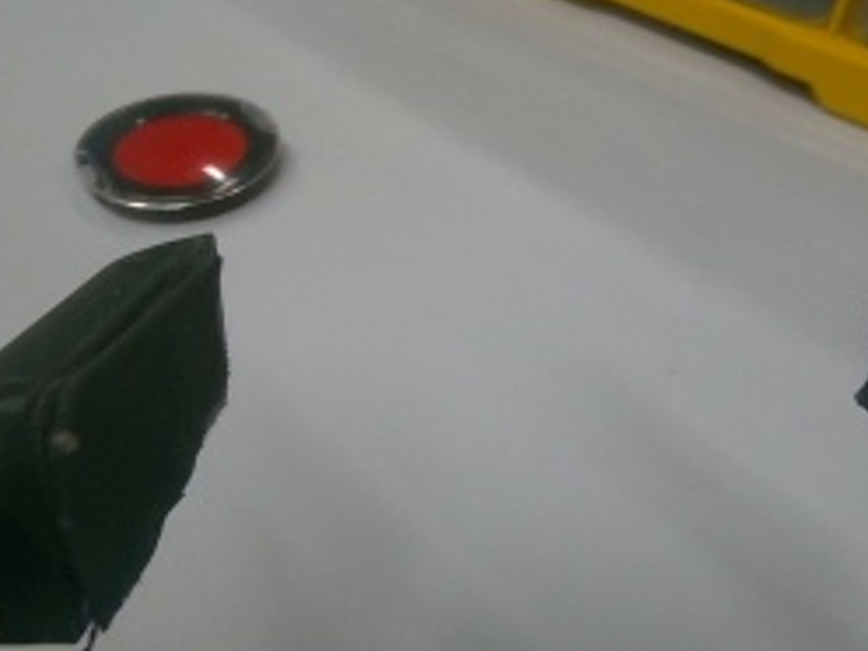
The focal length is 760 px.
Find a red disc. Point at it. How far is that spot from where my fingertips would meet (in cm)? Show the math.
Where the fingertips would meet: pixel (531, 277), depth: about 11.2 cm
Red disc: pixel (180, 152), depth: about 23.9 cm
Forward = object depth - fingertip depth = 23.9 - 11.2 = 12.7 cm
Right of the fingertips: about -10.0 cm
Down from the fingertips: about -3.2 cm
Total distance = sqrt(forward^2 + right^2 + down^2) = sqrt(12.7^2 + (-10.0)^2 + (-3.2)^2) = 16.5 cm
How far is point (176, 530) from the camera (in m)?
0.152
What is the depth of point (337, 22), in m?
0.332
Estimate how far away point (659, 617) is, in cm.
14.5
